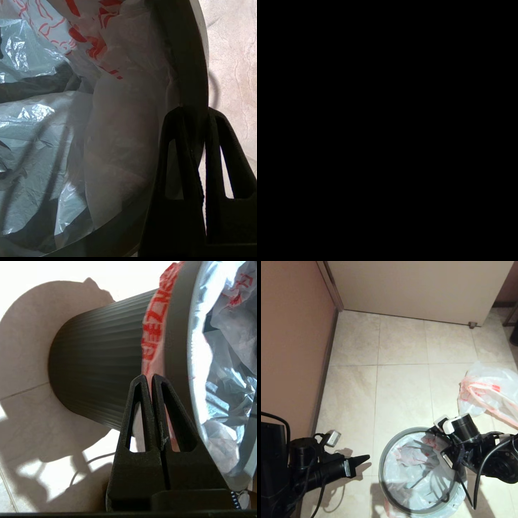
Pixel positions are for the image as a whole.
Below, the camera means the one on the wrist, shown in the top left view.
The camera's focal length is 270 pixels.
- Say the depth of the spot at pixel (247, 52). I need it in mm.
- I'd say 386 mm.
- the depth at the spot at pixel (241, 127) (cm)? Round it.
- The spot at pixel (241, 127) sits about 44 cm away.
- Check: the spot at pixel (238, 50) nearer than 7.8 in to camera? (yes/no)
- no
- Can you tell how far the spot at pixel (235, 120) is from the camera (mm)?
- I'd estimate 437 mm.
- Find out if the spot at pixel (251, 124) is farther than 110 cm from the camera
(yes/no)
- no
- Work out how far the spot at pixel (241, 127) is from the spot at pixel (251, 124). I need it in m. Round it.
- Straight line: 0.02 m.
